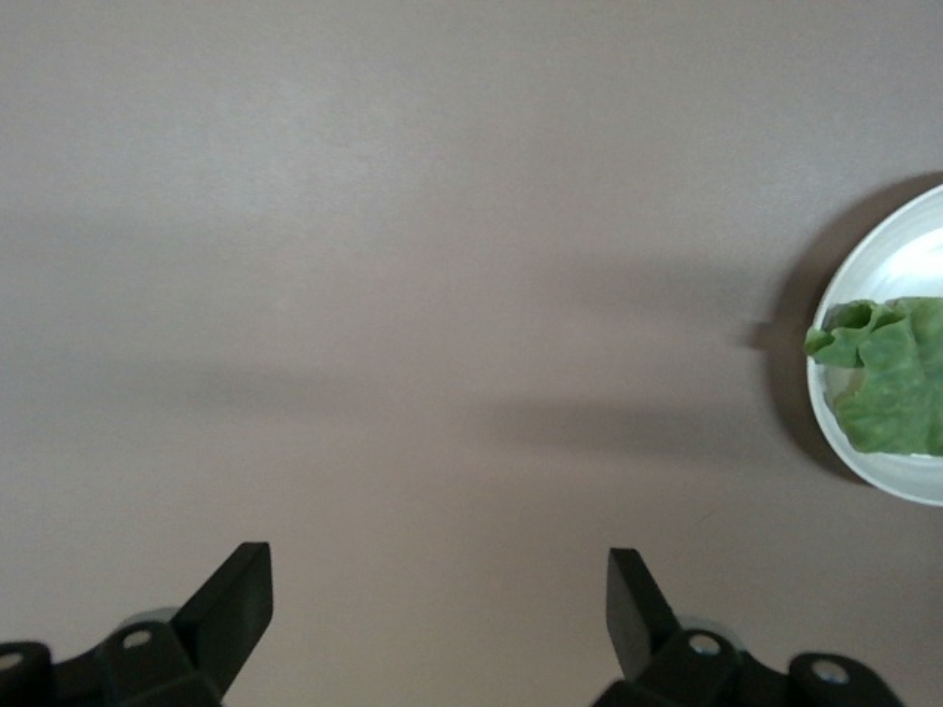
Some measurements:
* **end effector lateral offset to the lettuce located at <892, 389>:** right 0.26 meters
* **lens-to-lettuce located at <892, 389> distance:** 0.33 meters
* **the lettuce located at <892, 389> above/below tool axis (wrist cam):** up 0.03 meters
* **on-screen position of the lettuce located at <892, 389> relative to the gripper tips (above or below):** above
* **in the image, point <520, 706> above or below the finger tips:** below
